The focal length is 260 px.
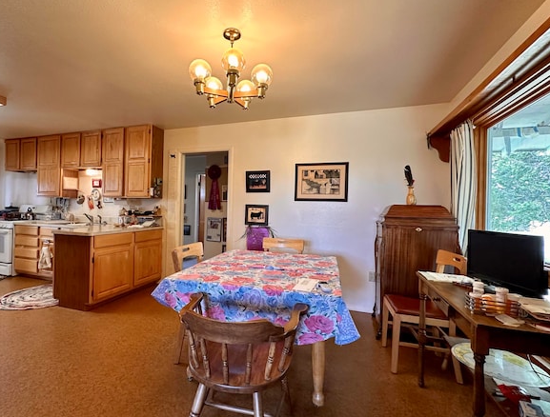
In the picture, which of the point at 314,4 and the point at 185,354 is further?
the point at 185,354

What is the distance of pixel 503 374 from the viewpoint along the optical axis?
58.6 inches

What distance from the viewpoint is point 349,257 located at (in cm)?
324

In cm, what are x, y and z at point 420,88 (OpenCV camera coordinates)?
(141, -117, 258)

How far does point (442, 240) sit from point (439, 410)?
1361 millimetres

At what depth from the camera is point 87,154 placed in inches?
158

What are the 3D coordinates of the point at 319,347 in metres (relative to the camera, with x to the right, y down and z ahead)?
(0.27, 0.85, 1.63)

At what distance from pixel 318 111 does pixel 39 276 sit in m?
4.78

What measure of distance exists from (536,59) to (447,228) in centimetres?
140

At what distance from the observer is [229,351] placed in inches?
53.2

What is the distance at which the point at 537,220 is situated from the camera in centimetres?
194

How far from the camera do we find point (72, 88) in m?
2.57

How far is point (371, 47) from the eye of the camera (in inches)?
75.6

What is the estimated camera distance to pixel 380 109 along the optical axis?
3.14 meters

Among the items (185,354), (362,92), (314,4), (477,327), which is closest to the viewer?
(477,327)

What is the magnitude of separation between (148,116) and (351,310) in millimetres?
3621

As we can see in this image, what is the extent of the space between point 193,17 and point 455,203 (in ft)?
8.68

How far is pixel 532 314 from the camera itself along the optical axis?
115 centimetres

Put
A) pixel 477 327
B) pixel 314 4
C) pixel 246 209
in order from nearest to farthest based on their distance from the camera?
1. pixel 477 327
2. pixel 314 4
3. pixel 246 209

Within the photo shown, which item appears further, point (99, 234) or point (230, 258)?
point (99, 234)

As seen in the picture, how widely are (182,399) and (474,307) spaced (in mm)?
1716

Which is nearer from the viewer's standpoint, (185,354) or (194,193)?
(185,354)

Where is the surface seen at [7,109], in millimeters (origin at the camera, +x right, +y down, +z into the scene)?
(-3387, -1258, 3162)
